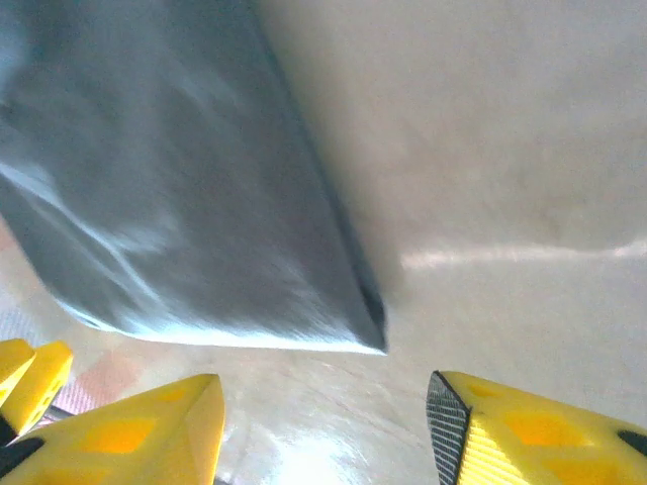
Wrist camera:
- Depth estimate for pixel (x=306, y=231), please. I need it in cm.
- 13.3 centimetres
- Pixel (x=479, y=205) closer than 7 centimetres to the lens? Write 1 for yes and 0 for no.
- 0
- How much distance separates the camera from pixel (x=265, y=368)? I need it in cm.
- 21.5 centimetres
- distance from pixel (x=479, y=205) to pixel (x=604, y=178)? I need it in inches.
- 1.1 inches
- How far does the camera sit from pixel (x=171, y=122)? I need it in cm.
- 13.8 centimetres
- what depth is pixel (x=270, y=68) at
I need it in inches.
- 4.5 inches
